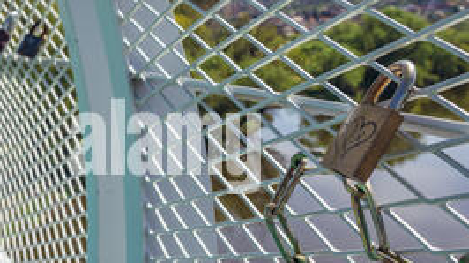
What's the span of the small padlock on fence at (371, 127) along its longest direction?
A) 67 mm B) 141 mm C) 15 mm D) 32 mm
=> A) 67 mm
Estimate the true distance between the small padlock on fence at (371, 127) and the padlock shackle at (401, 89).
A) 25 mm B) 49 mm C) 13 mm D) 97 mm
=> A) 25 mm
